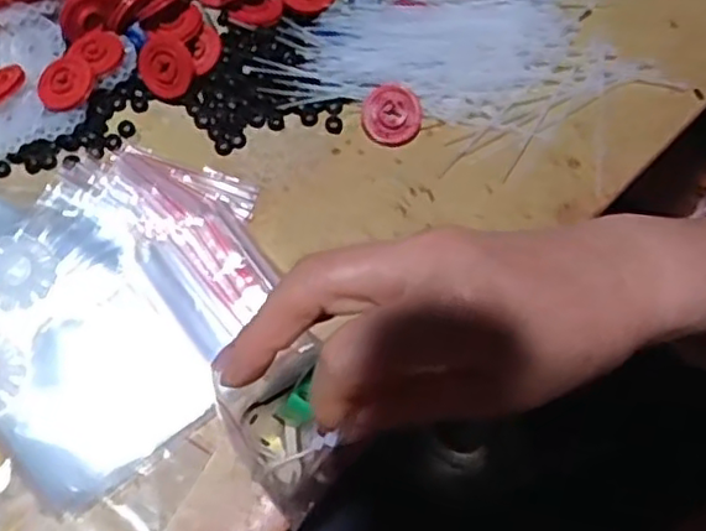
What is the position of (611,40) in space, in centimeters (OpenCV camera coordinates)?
(15.0, -13.2, 47.2)

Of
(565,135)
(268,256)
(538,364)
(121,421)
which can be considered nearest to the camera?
(538,364)

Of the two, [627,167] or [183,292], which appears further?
[627,167]

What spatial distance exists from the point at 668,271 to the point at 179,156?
0.253 m

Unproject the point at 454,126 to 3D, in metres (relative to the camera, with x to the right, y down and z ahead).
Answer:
(0.056, -0.078, 0.442)

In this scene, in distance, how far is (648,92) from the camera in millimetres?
461

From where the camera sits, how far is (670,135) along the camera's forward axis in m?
0.453

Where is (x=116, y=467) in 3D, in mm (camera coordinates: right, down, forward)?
(-108, 92, 344)

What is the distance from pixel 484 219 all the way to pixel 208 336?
0.159m

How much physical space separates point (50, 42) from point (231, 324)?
0.642 feet

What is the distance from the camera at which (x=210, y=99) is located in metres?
0.430

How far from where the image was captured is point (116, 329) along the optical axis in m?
0.369

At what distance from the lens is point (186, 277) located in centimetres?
37.8

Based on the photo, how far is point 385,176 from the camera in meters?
0.427

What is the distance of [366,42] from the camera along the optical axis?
44.0 centimetres

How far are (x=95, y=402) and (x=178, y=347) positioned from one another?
4.7cm

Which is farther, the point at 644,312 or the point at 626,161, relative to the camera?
the point at 626,161

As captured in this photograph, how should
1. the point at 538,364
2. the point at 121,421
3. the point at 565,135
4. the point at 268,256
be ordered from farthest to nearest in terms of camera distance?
the point at 565,135 > the point at 268,256 > the point at 121,421 > the point at 538,364

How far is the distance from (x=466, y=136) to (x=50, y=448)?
0.274m

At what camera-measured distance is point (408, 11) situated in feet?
1.497

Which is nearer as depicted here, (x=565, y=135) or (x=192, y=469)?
(x=192, y=469)

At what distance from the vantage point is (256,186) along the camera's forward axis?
418 millimetres

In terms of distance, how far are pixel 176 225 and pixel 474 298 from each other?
0.191 metres
